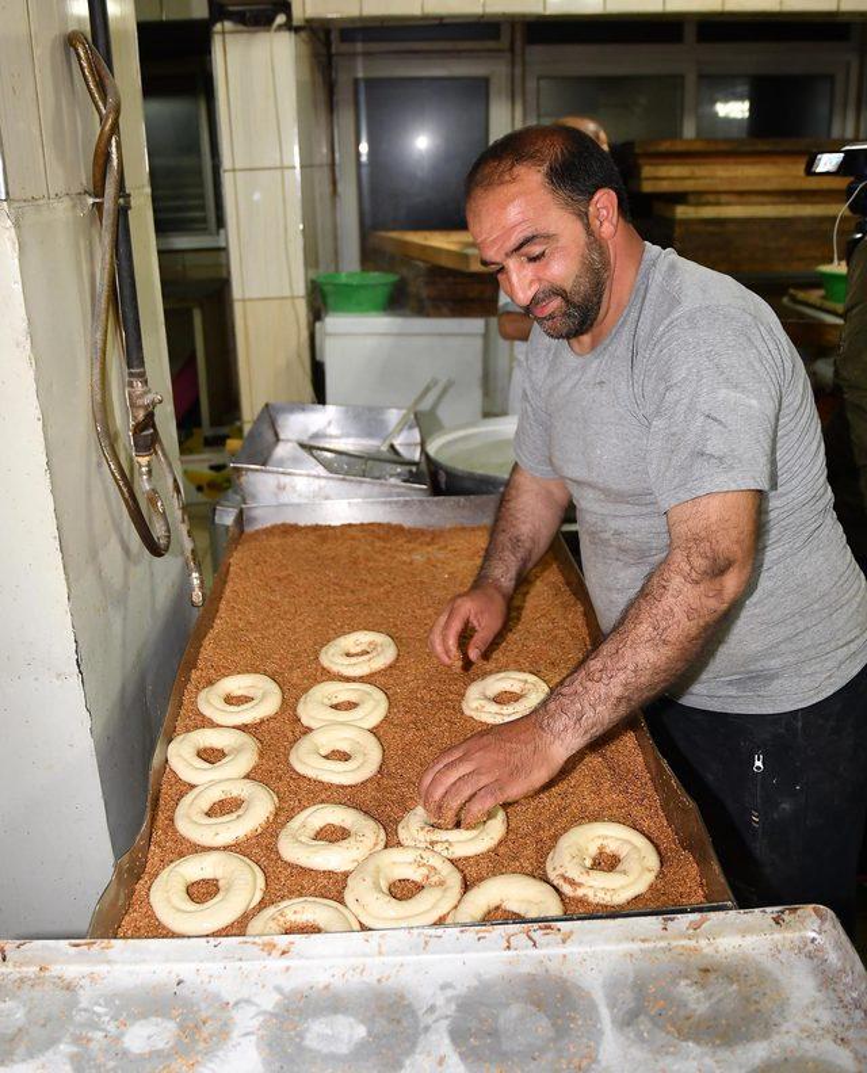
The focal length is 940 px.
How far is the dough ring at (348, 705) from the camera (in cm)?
186.3
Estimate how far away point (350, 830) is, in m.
1.489
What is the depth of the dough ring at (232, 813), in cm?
156.2
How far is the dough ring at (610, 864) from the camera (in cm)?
139.4
